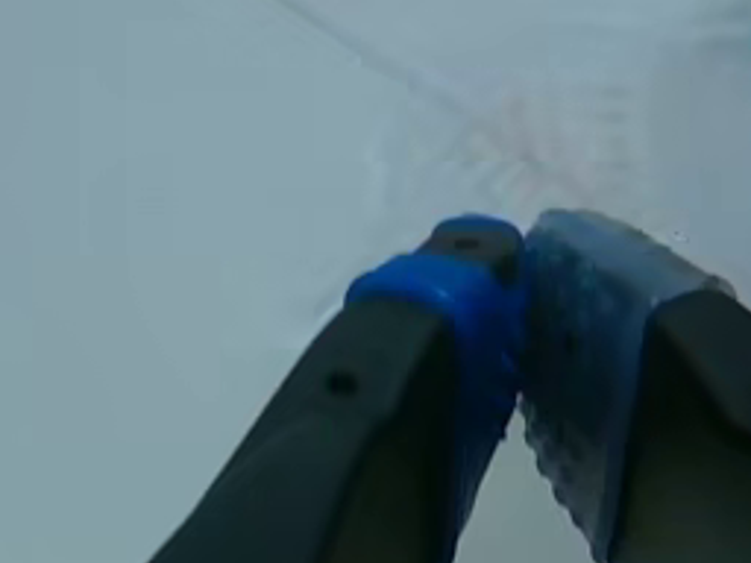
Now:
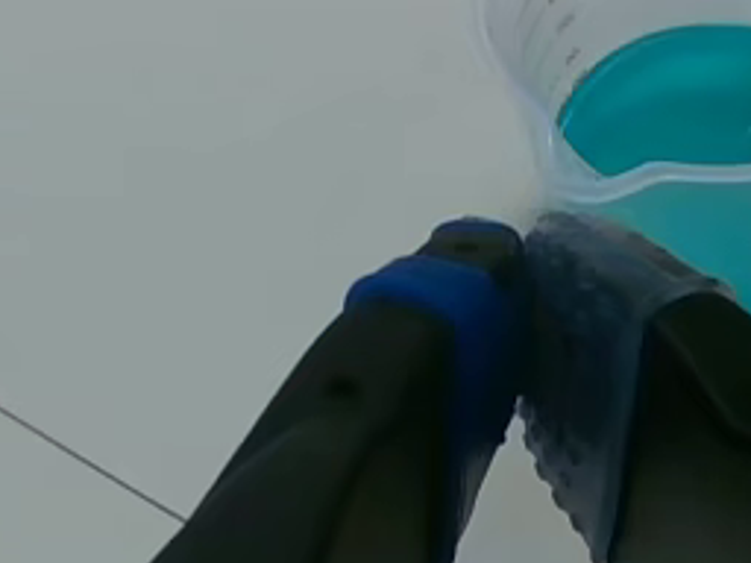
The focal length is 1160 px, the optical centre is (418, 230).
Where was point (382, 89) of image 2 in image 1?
out of view
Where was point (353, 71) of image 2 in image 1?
out of view
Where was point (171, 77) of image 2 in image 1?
out of view
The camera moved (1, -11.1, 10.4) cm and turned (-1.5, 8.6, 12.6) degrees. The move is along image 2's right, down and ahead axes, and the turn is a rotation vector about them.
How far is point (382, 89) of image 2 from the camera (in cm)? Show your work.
Match in image 1: out of view, so can't triangulate
Estimated depth ≈ 34.2 cm
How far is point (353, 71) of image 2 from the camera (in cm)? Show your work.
Match in image 1: out of view, so can't triangulate
Estimated depth ≈ 34.8 cm
